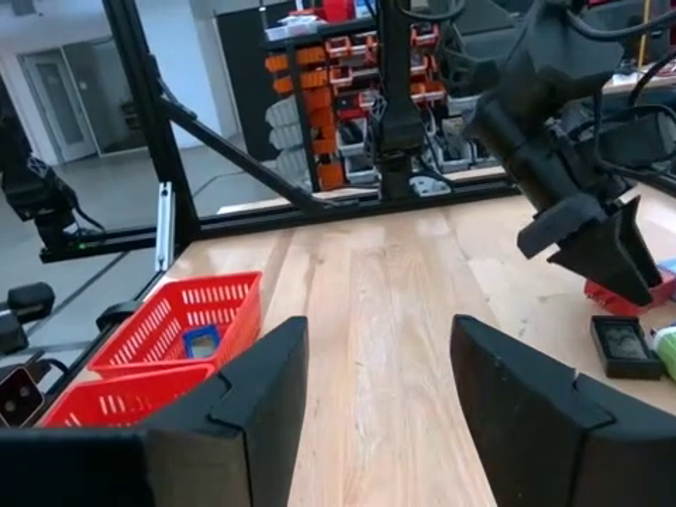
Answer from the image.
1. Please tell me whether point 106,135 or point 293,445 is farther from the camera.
point 106,135
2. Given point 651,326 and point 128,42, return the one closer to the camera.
point 651,326
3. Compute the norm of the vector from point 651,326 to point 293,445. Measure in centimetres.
39.7 cm
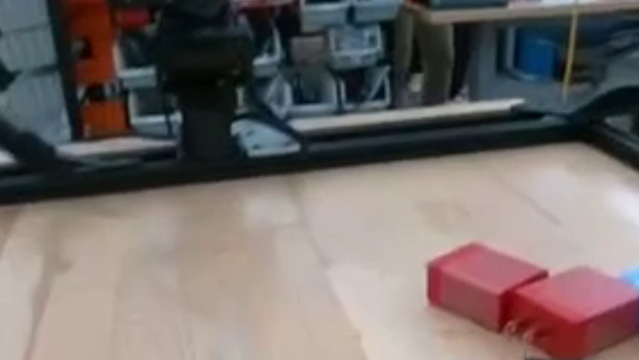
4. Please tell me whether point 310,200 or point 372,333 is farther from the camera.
point 310,200
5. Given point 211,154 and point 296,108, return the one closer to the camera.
point 211,154
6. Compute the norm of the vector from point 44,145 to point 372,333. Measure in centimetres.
38.3 cm
